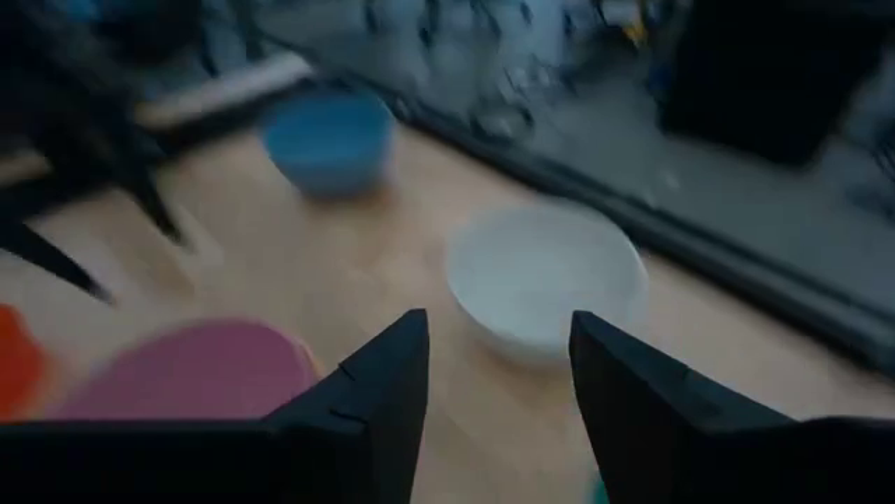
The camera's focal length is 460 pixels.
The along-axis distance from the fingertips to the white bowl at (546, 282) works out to 29 cm.
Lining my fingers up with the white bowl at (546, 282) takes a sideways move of 8 cm right.
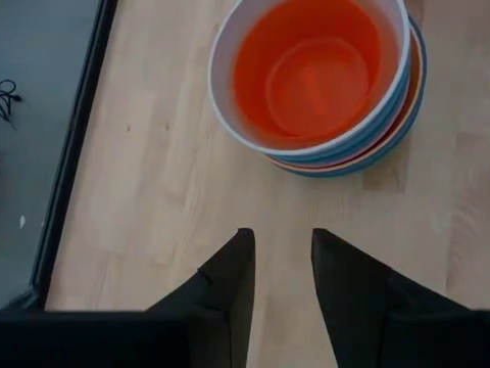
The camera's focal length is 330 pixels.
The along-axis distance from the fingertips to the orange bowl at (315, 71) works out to 21 cm.
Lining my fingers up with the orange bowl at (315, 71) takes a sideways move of 4 cm right.
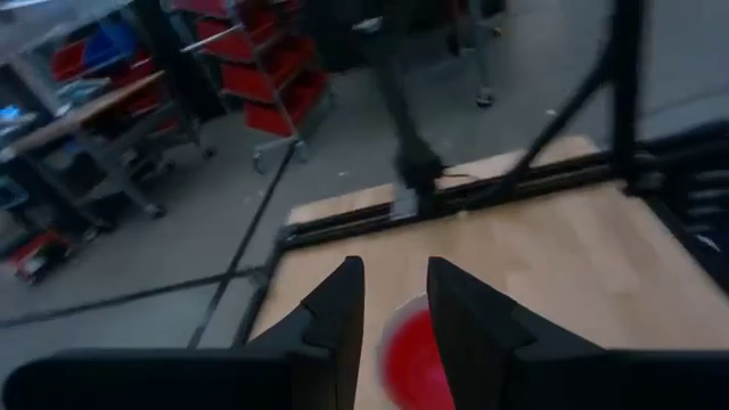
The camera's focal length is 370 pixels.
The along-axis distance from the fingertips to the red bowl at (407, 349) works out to 25 cm.
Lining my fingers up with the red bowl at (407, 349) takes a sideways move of 3 cm right.
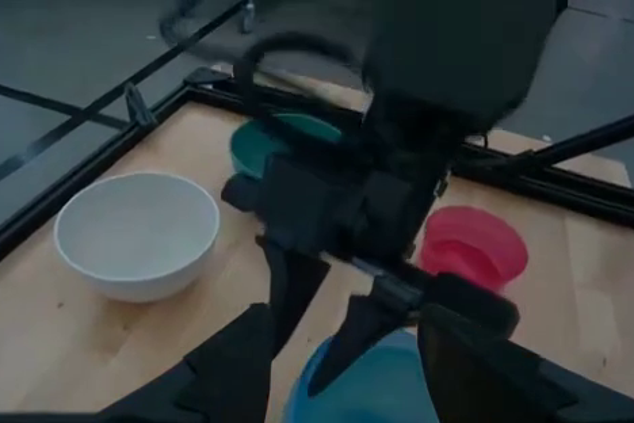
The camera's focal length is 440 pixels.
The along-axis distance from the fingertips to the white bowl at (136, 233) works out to 36 cm.
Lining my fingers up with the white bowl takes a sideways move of 20 cm left.
